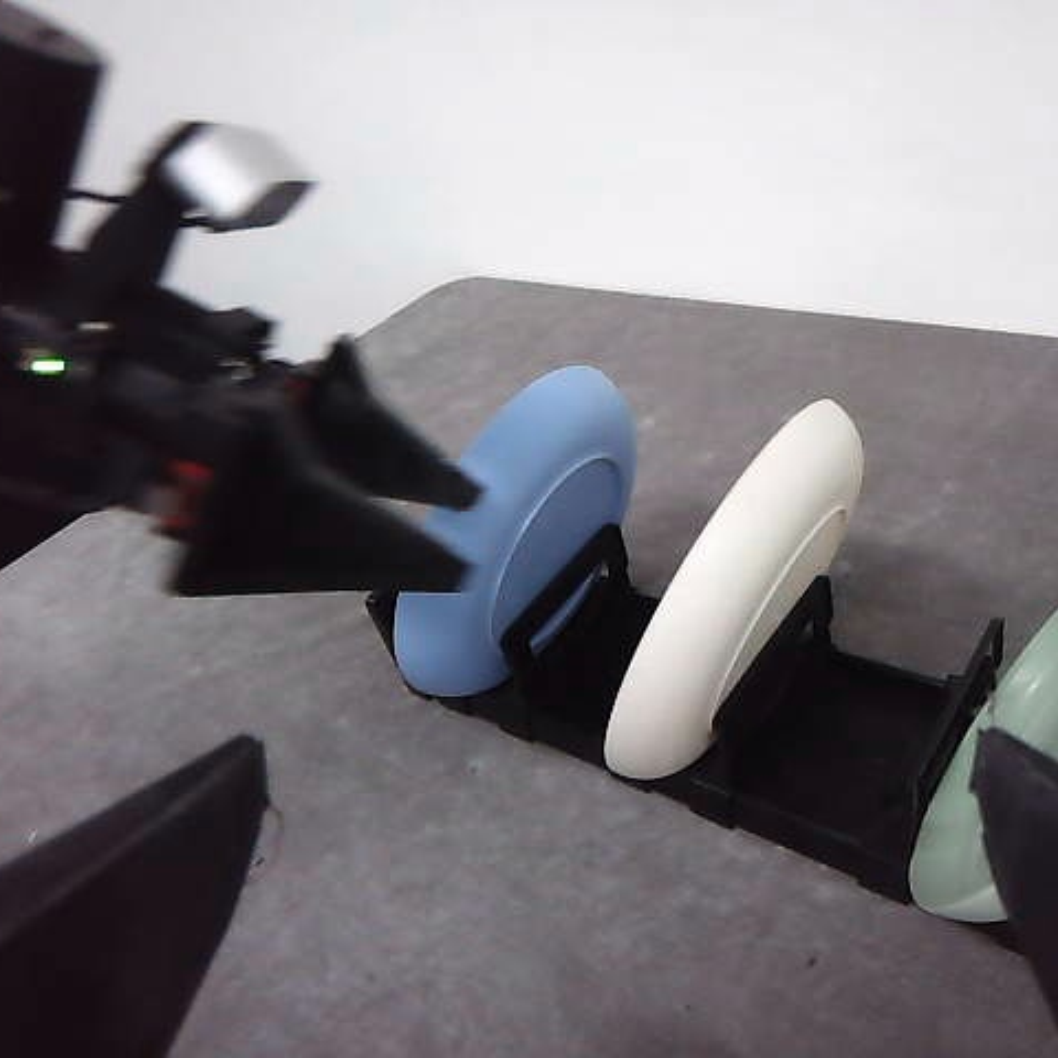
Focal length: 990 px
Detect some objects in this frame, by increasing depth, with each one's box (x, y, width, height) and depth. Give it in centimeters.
1. white plate: [604, 399, 260, 381]; 39.8 cm
2. blue plate: [395, 366, 242, 331]; 49.0 cm

